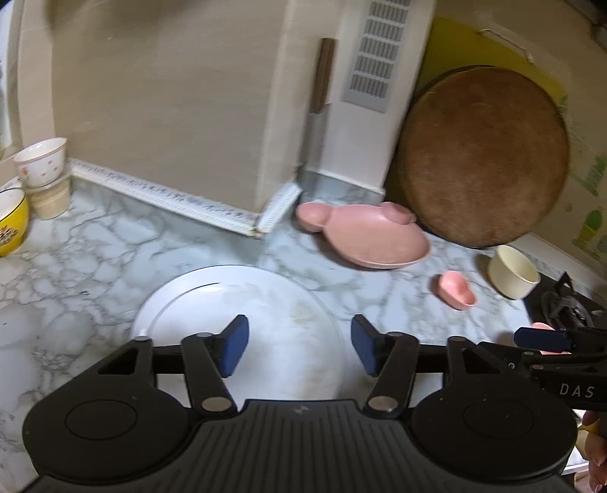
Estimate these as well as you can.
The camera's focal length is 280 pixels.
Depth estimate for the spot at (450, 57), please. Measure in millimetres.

399

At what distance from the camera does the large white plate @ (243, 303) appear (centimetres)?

30.7

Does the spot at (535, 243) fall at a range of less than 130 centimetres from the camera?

yes

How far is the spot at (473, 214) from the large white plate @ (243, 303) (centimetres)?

46.2

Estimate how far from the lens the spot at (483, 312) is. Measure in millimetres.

388

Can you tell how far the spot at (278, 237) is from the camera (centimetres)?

43.2

